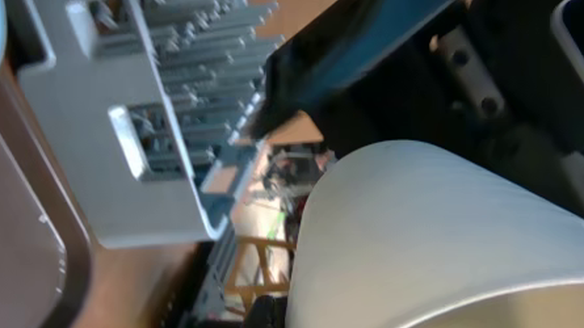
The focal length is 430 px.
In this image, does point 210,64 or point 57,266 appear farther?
point 210,64

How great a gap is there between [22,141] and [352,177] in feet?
0.868

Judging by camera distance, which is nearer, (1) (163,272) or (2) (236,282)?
(1) (163,272)

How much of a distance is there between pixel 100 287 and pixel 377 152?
311 mm

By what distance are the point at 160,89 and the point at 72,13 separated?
69mm

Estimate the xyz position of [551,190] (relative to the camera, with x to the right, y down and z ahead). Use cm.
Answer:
(8.4, 0.9, 13.9)

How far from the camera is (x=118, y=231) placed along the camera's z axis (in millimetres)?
345

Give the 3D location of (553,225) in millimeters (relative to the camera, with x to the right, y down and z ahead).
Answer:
(43, 10, 70)

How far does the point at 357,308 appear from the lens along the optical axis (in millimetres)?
65

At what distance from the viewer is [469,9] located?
147mm

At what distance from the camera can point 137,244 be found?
355 millimetres

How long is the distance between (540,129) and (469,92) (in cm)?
2.5

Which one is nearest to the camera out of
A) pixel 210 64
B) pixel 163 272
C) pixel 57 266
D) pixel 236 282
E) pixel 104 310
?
pixel 57 266

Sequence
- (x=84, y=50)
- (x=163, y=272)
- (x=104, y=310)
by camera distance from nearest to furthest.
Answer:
(x=84, y=50)
(x=104, y=310)
(x=163, y=272)

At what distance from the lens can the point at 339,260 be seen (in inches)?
3.18

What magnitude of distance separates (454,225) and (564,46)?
91 millimetres

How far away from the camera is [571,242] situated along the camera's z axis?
0.065m

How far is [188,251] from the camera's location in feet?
1.631

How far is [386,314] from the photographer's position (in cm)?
6.0

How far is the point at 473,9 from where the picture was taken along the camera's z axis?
0.481ft

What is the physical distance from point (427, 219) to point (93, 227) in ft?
1.078

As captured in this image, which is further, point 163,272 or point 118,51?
point 163,272

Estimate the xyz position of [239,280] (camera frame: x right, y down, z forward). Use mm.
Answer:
(-71, 157, 572)
